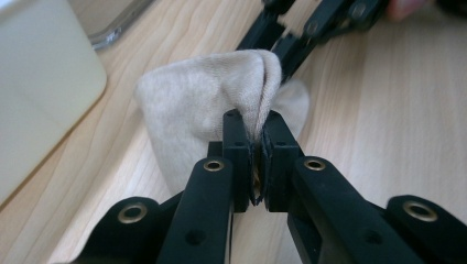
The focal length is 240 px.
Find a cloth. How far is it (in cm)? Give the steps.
Pixel: (202, 86)
Endpoints: (151, 138), (280, 76)
Size in the image = sqrt((280 - 151)**2 + (138 - 76)**2) = 143 px
Real size ~ 6.7 cm
Distance = focal length * real size / size in the image = 240 * 6.7 / 143 = 11.2 cm
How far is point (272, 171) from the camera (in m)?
0.079
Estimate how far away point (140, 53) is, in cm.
19.3
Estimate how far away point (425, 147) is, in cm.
14.3
